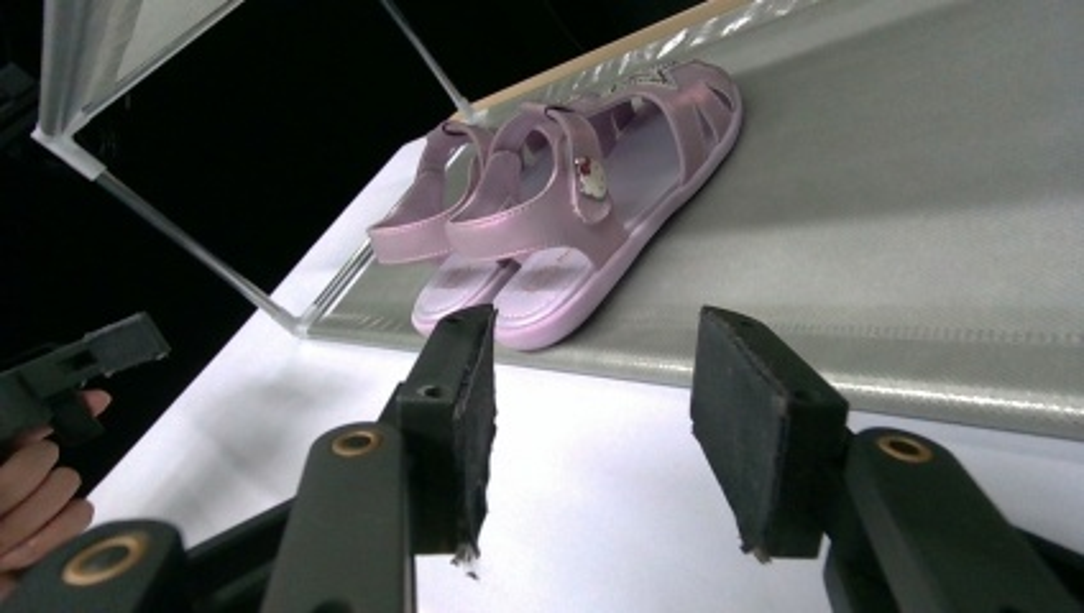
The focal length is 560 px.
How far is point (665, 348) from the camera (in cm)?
19.1
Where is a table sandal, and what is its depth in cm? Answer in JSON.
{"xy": [642, 141], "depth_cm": 28.2}
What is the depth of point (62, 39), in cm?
20.0
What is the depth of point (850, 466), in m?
0.07
